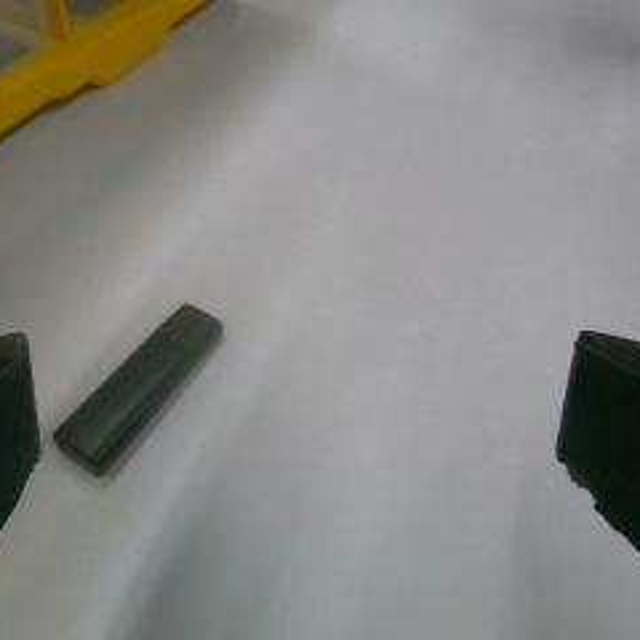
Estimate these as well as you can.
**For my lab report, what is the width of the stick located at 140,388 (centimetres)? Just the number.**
1.8

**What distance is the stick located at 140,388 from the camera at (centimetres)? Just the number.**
17.2

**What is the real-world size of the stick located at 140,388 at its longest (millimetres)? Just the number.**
62

